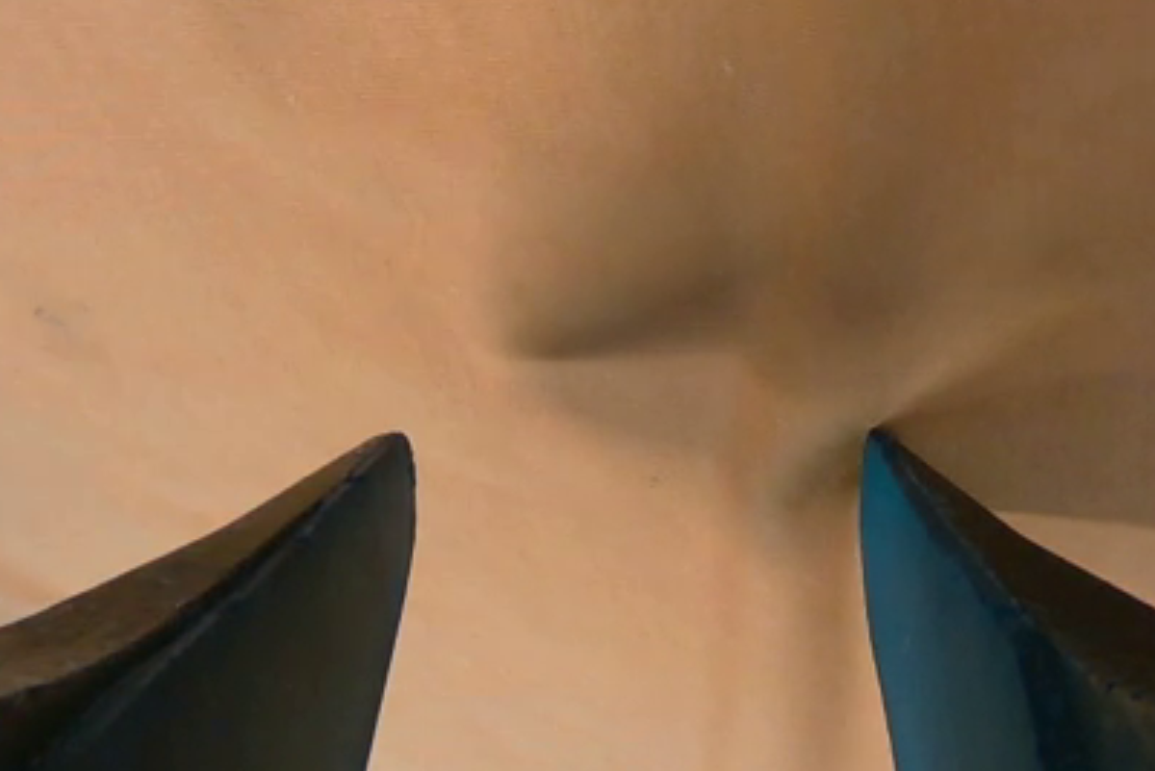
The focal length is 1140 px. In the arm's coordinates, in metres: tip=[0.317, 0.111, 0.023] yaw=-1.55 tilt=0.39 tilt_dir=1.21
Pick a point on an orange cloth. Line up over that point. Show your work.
Orange cloth: pixel (593, 12)
Where the gripper would land: (664, 403)
Error right in the image ≈ -0.007 m
Error up in the image ≈ 0.057 m
Image right, in the arm's axes = (cos(yaw), sin(yaw)) = (cos(-1.55), sin(-1.55)) = (0.021, -1.000)
Image up, in the arm's axes = (-sin(yaw), cos(yaw)) = (1.000, 0.021)
Move = error right × image right + error up × image up = -0.007 × (0.021, -1.000) + 0.057 × (1.000, 0.021) = (0.057, 0.008) m
New position = tip + move = (0.317, 0.111) + (0.057, 0.008) = (0.374, 0.119) m
Distance to move = √(0.057² + 0.008²) = 0.058 m
Lined up before moving (within 0.02 m)? 0.058 ≥ 0.02, so no
